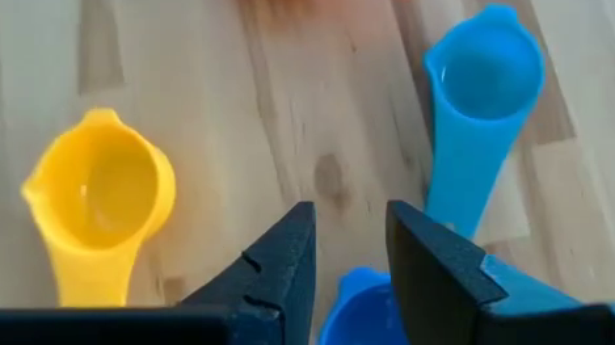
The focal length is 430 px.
In 3D, how far are the fingertips from the blue cup at pixel column 358, row 318? No need to be exact. Spell it out.
thirteen centimetres

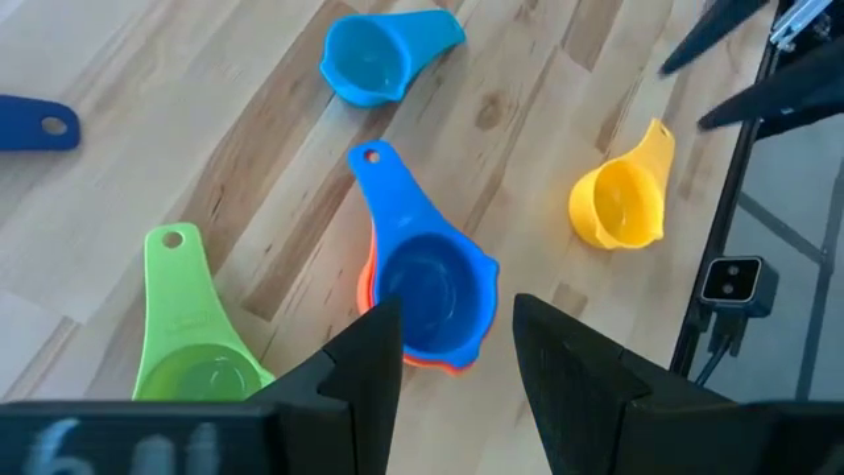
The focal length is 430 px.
In 3D, how far are the fingertips from the orange cup at pixel column 367, row 281? No need to be exact. Spell it out.
fifteen centimetres

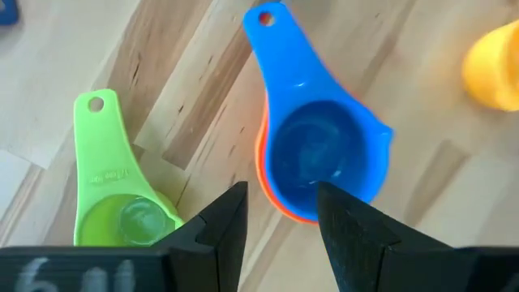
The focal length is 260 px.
In 3D, how far are the fingertips from the orange cup at pixel column 268, row 192? No need to be exact. Spell it out.
five centimetres

